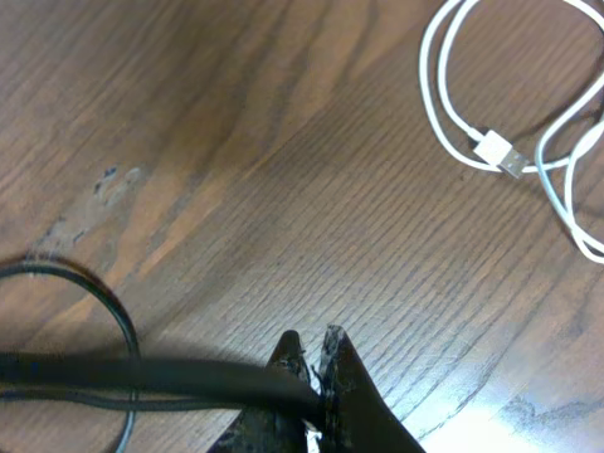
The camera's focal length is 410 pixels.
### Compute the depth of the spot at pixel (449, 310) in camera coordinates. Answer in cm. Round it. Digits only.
21

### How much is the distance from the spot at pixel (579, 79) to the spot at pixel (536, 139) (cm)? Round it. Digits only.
4

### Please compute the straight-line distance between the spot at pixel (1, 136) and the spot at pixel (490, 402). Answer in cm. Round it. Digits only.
30

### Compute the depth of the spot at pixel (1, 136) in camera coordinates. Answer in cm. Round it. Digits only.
22

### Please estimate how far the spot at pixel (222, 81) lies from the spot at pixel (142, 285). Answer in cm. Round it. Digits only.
12

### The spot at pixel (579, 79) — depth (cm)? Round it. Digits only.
21

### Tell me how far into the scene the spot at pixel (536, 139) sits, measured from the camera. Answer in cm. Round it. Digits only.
21

